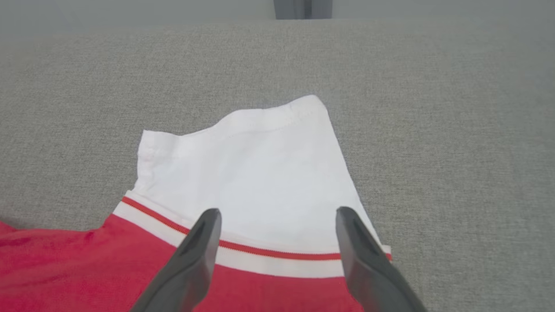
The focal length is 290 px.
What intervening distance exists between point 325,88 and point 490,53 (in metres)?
0.139

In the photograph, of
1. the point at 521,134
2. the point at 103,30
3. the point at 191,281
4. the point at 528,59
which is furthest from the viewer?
the point at 103,30

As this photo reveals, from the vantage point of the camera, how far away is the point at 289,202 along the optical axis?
0.171 meters

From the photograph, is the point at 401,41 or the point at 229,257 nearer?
the point at 229,257

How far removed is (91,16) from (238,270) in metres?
0.724

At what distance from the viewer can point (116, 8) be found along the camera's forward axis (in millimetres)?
623

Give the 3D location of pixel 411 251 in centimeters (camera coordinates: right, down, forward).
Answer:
(7.5, 5.3, 15.4)

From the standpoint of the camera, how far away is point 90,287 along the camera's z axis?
149mm

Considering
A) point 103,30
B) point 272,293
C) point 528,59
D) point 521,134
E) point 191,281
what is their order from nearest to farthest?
point 191,281 < point 272,293 < point 521,134 < point 528,59 < point 103,30

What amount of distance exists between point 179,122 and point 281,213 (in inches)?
4.30

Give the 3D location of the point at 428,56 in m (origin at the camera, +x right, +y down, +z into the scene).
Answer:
(0.122, -0.080, 0.239)

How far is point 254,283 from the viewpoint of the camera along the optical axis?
0.479 ft

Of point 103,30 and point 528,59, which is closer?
point 528,59

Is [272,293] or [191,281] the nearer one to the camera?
[191,281]

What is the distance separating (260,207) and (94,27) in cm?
70.3

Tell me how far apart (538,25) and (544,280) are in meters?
0.231

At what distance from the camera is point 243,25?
0.295 metres

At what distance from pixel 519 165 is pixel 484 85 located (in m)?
0.070

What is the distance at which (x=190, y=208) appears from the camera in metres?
0.172

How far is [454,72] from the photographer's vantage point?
0.227m

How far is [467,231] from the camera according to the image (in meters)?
0.158

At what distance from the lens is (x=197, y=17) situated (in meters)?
0.626

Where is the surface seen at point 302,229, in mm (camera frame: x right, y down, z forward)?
(14, 43, 161)
